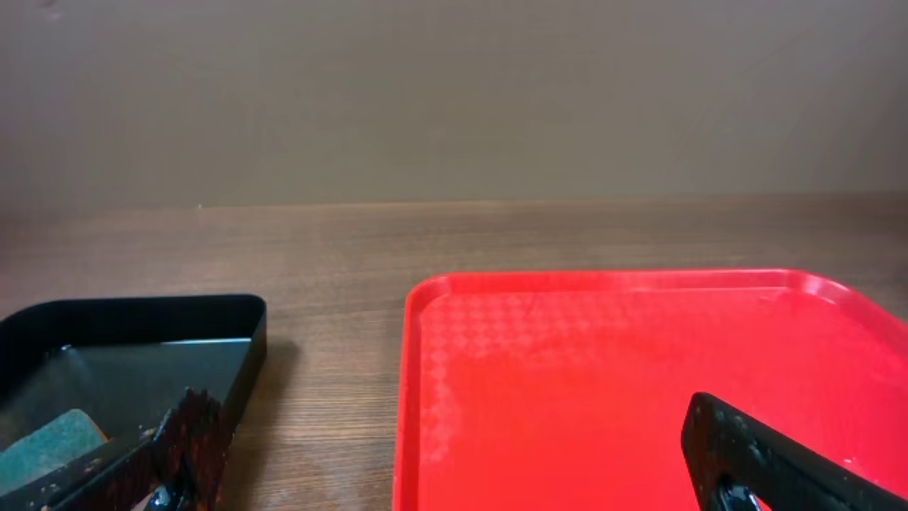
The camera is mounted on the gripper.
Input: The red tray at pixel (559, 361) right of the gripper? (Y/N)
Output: Y
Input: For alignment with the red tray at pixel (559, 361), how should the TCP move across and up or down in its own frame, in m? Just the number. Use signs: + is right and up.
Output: (0.081, -0.157)
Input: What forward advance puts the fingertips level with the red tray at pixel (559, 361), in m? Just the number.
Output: 0.214
